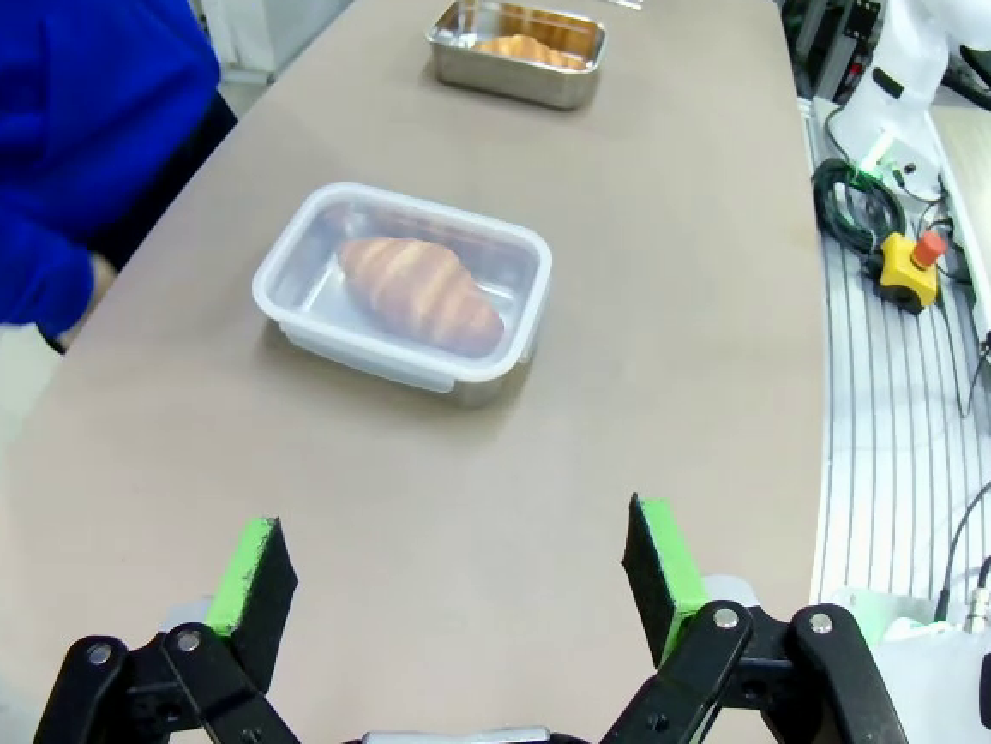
(1) What width must the gripper clear to close on the croissant located at (x=412, y=282) (inches)? Format: JSON
Solution: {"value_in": 2.8}
(2) Work out how long the croissant located at (x=412, y=282) is. I need it in inches. Format: JSON
Solution: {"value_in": 5.0}
